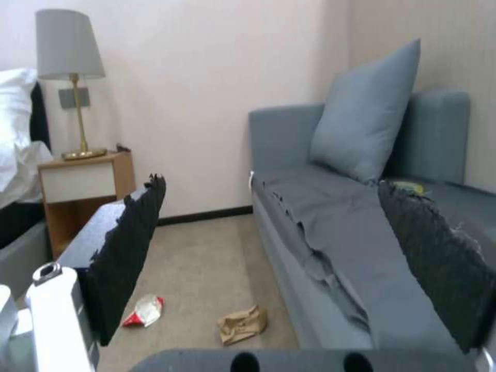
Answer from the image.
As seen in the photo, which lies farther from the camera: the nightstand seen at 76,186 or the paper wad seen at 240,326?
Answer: the nightstand
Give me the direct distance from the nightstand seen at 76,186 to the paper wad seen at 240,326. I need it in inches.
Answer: 44.2 inches
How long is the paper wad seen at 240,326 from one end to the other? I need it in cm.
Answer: 17.3 centimetres
